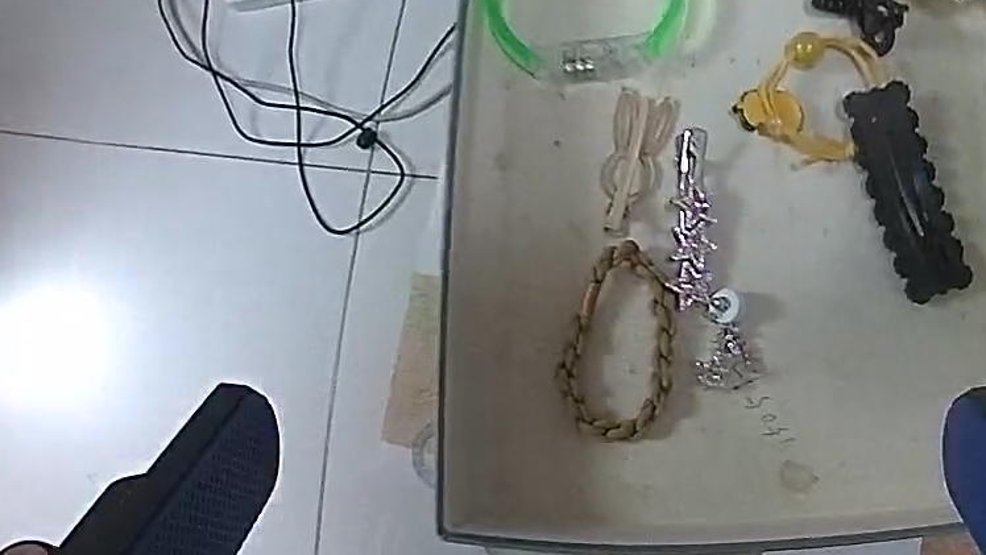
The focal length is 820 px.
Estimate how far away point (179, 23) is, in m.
0.960
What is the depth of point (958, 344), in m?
0.273
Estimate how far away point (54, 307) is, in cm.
85.5
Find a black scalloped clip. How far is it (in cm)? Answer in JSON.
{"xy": [912, 212], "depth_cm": 28.0}
